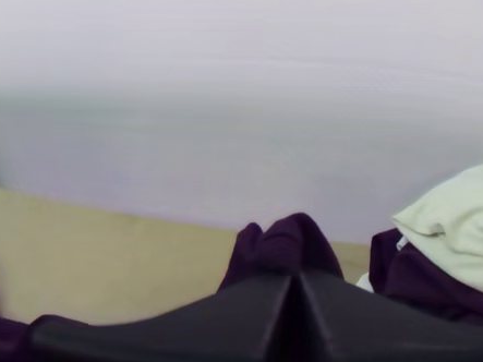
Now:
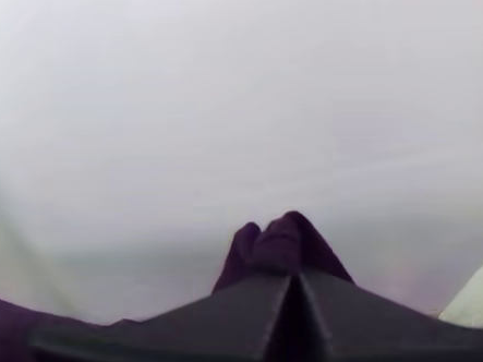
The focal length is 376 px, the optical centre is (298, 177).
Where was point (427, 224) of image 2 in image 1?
[406, 138]
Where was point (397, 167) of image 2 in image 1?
[387, 53]
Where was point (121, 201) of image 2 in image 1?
[84, 31]
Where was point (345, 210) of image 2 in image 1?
[316, 91]
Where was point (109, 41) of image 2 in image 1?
out of view
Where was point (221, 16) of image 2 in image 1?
out of view
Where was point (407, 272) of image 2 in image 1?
[368, 198]
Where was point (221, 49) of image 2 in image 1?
out of view
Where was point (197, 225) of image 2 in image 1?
[151, 72]
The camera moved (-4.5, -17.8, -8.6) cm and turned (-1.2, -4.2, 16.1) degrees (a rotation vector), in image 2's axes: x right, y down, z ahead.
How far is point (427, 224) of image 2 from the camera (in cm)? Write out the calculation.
Match in image 1: (406, 138)
Lens distortion: too large to triangulate
Depth by eye ≈ 56.0 cm
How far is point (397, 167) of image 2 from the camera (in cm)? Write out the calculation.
Match in image 1: (387, 53)
Lens distortion: too large to triangulate
Depth by eye ≈ 51.5 cm
